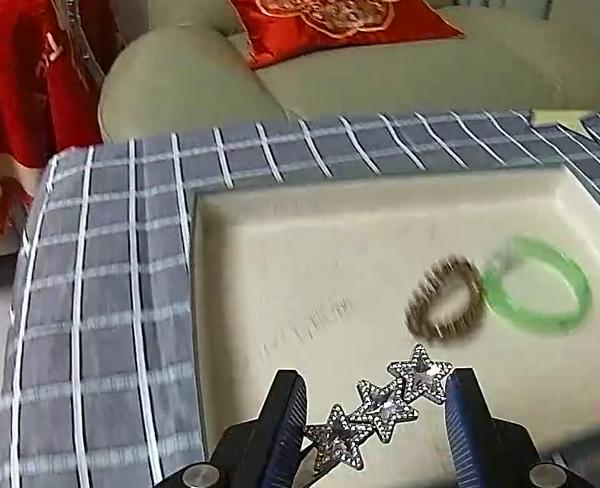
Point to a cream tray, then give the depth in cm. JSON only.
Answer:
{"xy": [243, 222], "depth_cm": 33.8}

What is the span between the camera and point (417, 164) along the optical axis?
0.404 metres

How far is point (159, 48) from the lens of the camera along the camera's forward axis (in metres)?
0.745

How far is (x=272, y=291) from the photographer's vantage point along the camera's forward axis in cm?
29.5

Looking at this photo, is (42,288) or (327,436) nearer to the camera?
(327,436)

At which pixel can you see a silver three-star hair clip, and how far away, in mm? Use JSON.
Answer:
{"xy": [379, 407], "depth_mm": 124}

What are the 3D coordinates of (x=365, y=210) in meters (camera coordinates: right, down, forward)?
(0.046, -0.024, 0.346)

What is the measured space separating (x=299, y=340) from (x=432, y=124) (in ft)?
0.931

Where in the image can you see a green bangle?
(538, 286)

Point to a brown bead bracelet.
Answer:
(444, 302)

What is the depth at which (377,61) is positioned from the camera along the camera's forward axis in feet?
2.573

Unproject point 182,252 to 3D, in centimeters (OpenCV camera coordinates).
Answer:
(-8.0, 0.6, 32.6)

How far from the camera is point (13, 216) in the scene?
2.567 ft

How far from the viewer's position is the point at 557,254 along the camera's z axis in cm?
30.8

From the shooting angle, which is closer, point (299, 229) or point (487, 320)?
point (487, 320)

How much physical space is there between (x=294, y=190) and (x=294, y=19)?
606 millimetres

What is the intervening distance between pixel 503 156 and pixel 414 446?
0.972ft

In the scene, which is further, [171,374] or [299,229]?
[299,229]

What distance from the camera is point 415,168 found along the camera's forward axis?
1.310 ft

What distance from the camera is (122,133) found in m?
0.587

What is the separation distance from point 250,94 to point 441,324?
1.599ft
